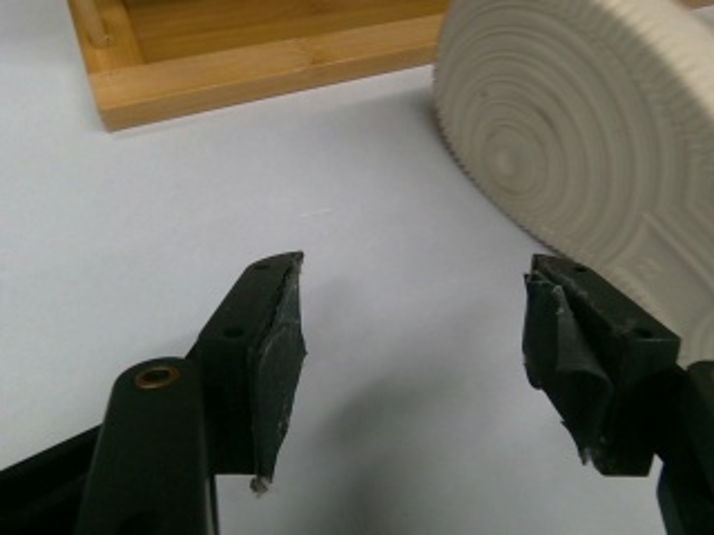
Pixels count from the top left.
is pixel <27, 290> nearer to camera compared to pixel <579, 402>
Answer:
No.
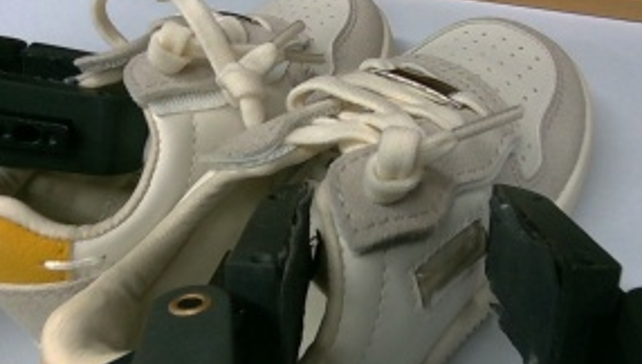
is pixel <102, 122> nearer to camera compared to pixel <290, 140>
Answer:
No.
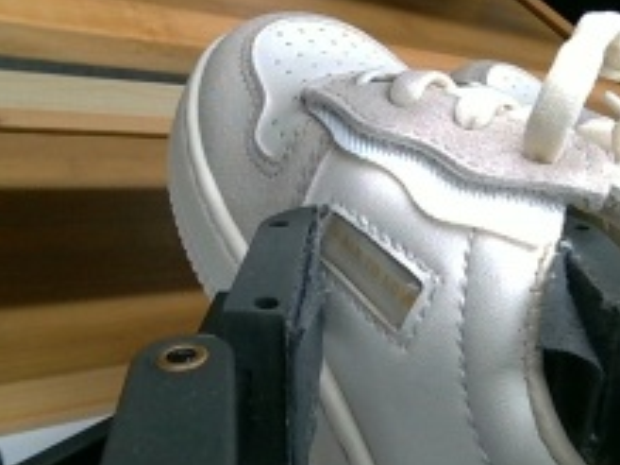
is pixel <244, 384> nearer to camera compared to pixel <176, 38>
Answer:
Yes.
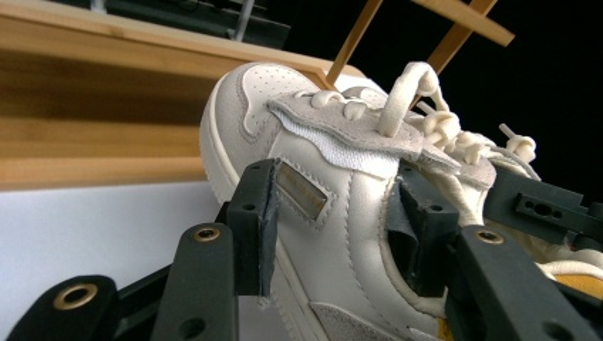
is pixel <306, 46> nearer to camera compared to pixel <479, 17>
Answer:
No.
